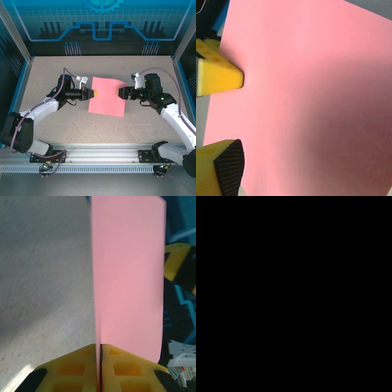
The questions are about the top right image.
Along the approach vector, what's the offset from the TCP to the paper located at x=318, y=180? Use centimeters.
3.3

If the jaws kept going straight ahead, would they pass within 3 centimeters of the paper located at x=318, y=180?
No.

